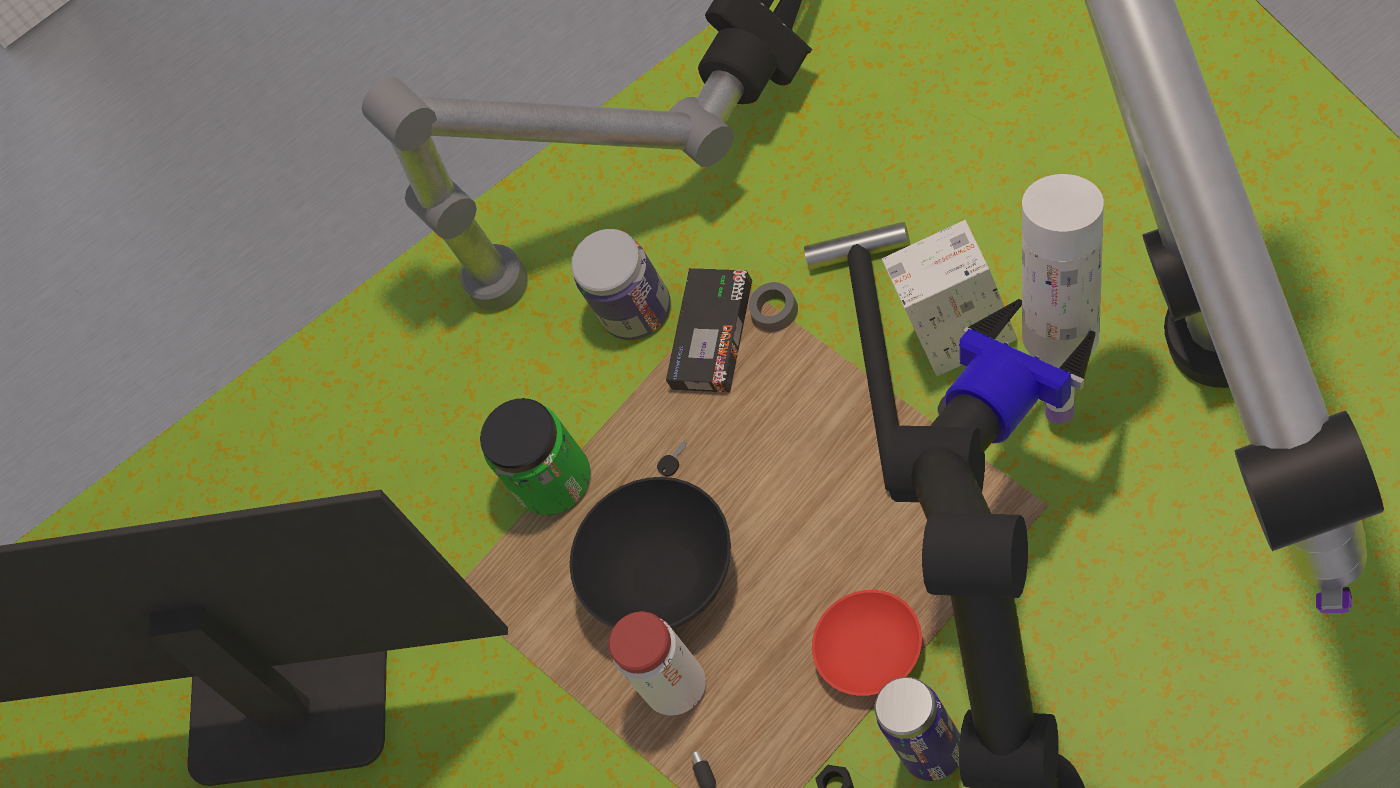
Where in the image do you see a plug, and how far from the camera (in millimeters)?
(703, 771), 2900 millimeters

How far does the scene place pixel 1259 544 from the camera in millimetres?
2861

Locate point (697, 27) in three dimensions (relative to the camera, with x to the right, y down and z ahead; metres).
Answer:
(-0.004, -0.559, 4.447)

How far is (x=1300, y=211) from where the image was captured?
118.32 inches

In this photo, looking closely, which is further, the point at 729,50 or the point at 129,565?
the point at 729,50

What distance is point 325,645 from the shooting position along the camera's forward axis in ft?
9.643

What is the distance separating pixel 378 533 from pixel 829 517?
0.527m

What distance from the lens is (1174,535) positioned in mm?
2890

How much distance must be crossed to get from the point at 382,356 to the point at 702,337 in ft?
1.247

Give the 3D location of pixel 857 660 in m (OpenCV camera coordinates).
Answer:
(0.158, 0.267, 2.920)

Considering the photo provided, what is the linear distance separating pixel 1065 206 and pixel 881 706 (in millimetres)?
500

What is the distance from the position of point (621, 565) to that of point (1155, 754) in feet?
1.947

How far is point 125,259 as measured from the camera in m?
4.558

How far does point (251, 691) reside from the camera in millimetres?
2975

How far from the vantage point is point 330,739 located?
119.71 inches

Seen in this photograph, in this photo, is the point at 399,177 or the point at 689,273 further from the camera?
the point at 399,177

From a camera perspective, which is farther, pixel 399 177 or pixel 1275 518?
pixel 399 177

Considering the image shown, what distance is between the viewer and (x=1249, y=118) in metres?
3.069

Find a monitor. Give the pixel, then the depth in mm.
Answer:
(240, 625), 2886 mm
